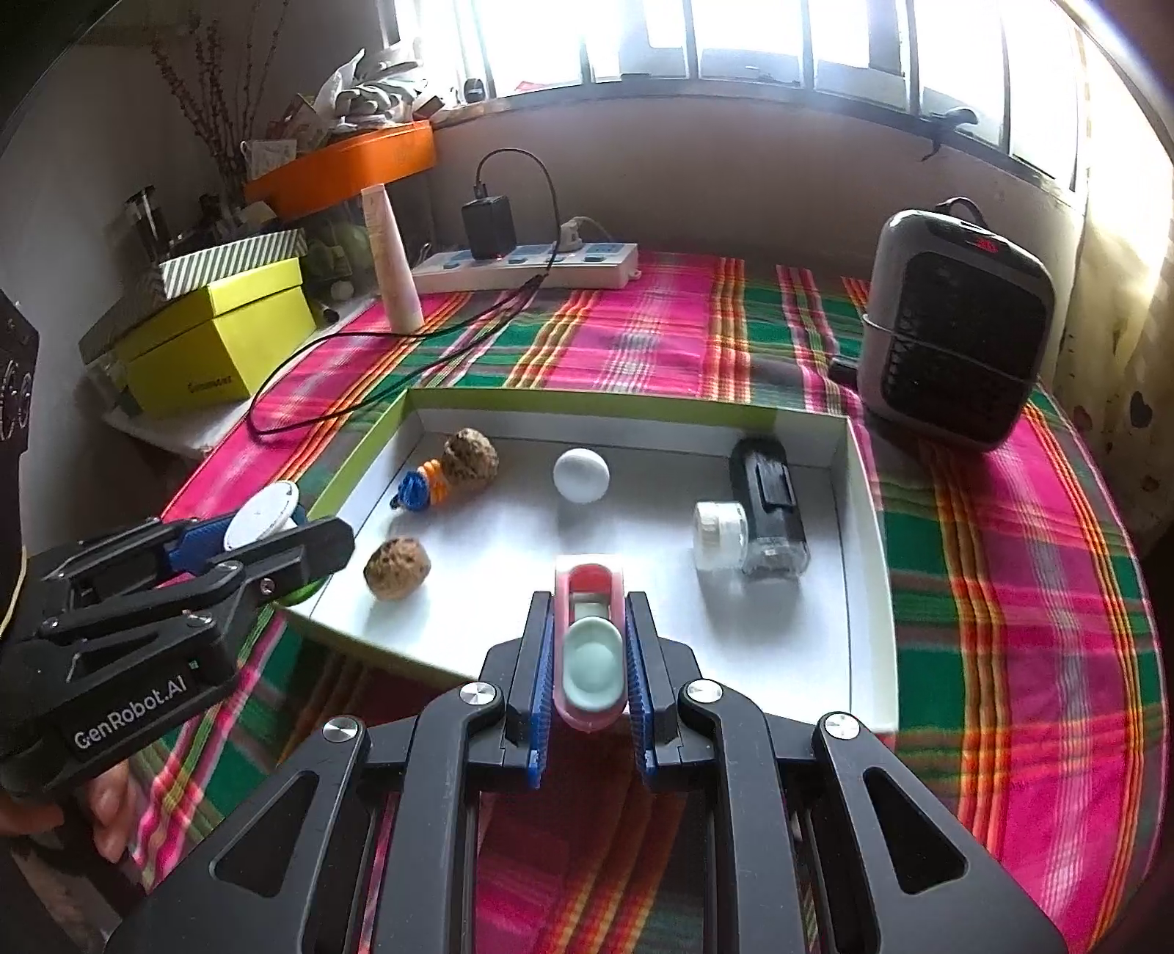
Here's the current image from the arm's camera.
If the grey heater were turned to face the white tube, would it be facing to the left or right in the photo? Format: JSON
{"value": "left"}
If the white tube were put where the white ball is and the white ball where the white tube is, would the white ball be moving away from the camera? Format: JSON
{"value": "yes"}
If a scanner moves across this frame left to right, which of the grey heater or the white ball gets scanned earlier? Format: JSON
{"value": "the white ball"}
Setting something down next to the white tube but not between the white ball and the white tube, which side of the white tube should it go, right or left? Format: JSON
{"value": "left"}
